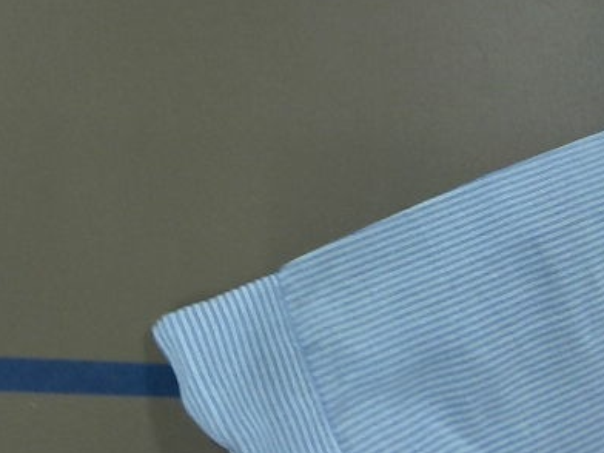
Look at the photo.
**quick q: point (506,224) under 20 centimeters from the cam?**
No

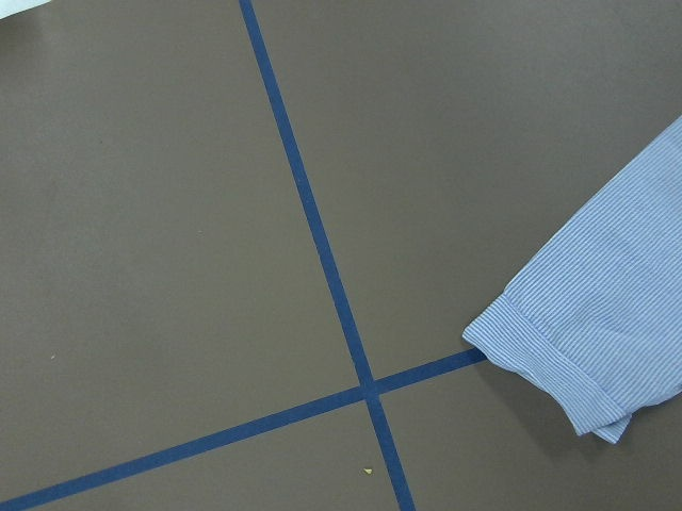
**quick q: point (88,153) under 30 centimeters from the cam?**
No

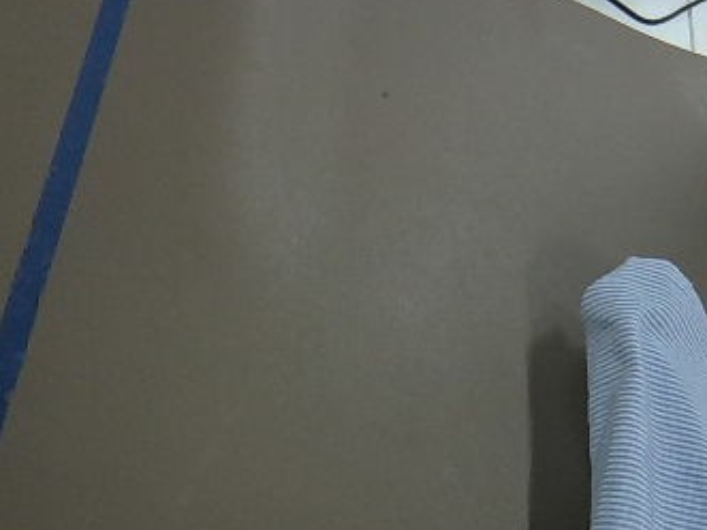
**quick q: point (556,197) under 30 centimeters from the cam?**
No

